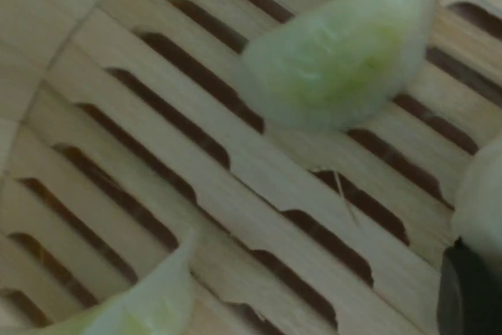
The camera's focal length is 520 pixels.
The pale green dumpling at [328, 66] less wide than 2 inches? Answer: Yes
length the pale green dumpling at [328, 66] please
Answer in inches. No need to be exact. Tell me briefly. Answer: close to 2 inches
